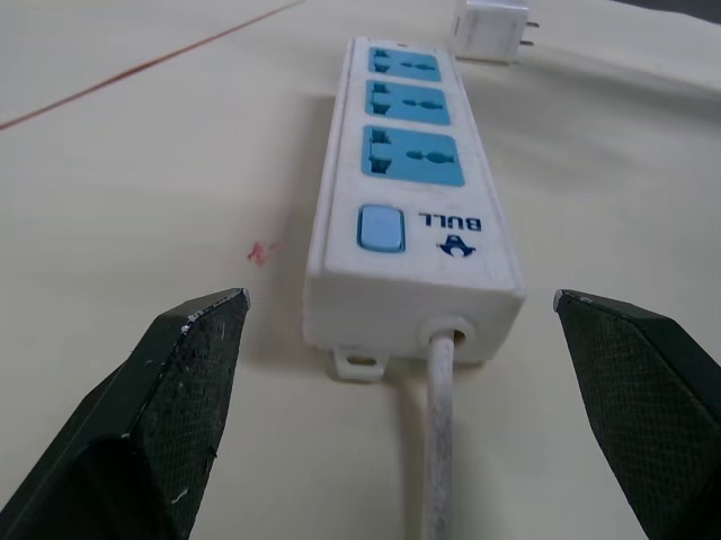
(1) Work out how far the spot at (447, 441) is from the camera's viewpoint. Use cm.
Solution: Measured from the camera, the spot at (447, 441) is 10.2 centimetres away.
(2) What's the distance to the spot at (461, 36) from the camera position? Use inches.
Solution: The spot at (461, 36) appears at a camera distance of 12.1 inches.
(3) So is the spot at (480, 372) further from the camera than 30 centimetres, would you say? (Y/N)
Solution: N
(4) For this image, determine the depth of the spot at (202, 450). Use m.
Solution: In camera coordinates, the spot at (202, 450) has a depth of 0.073 metres.
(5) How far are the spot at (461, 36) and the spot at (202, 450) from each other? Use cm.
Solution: The actual distance between the spot at (461, 36) and the spot at (202, 450) is close to 32.0 centimetres.
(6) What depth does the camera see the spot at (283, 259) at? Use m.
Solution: The range from the camera to the spot at (283, 259) is 0.155 metres.
